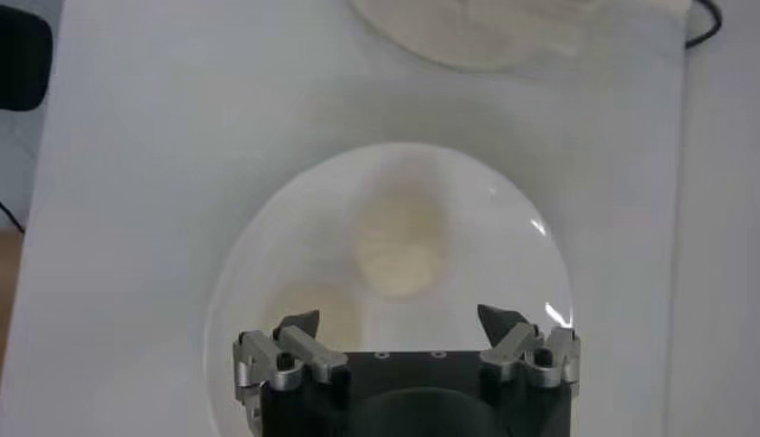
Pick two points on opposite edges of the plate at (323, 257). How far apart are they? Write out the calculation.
Physical size ~ 28.7 cm
Opposite edges: (207, 324), (536, 211)
Size in pixels = sqrt((536 - 207)**2 + (324 - 211)**2) = 348 px
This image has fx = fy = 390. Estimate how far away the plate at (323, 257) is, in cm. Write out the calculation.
Depth = focal length * physical size / size in pixels = 390 * 28.7 / 348 = 32.2 cm
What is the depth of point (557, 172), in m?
0.392
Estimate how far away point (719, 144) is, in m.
0.417
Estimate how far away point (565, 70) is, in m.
0.399
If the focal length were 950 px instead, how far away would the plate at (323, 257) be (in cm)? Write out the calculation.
Depth = focal length * physical size / size in pixels = 950 * 28.7 / 348 = 78.3 cm
